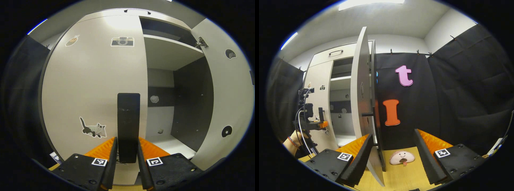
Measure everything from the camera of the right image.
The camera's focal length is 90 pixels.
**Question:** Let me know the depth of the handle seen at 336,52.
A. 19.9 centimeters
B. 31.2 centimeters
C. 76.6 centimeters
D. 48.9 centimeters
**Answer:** A

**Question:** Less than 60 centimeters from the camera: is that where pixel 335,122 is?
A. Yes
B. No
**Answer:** A

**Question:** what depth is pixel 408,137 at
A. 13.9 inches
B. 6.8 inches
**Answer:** A

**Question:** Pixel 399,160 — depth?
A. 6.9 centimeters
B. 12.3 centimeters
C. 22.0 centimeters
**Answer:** C

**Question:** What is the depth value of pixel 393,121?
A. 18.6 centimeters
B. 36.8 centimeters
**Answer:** B

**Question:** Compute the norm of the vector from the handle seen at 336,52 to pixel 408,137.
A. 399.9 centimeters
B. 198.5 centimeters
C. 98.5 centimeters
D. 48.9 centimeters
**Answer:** D

